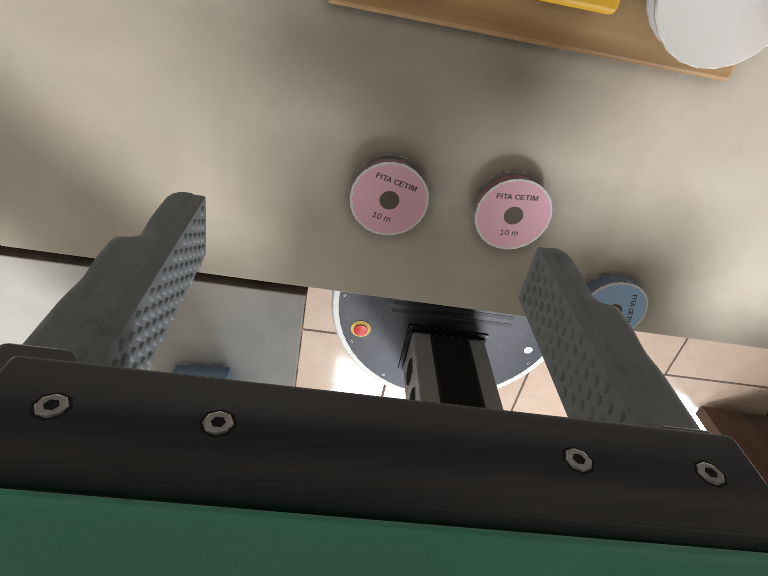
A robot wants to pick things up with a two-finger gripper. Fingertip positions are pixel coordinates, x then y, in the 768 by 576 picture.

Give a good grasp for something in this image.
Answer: [[339, 197], [438, 188]]

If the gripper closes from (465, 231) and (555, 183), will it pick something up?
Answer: Yes

